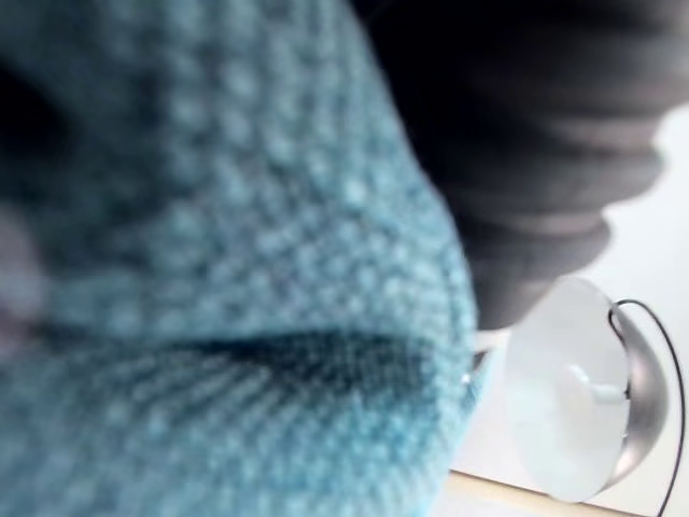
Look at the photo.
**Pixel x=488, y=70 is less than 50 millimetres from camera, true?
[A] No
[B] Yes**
[A] No

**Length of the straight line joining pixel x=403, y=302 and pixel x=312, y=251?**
22 millimetres

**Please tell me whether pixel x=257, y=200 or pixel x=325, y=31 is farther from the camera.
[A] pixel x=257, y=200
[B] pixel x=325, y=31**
[A] pixel x=257, y=200

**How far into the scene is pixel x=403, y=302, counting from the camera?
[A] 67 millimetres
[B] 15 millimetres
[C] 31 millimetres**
[A] 67 millimetres

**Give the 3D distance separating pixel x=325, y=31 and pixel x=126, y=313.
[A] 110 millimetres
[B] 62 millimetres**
[B] 62 millimetres

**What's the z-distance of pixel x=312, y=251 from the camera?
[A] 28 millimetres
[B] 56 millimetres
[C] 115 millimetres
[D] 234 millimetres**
[B] 56 millimetres

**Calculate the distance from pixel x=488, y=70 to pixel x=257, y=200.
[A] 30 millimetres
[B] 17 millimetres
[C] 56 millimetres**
[C] 56 millimetres

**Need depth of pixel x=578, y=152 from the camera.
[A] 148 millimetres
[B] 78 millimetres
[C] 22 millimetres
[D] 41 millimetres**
[B] 78 millimetres

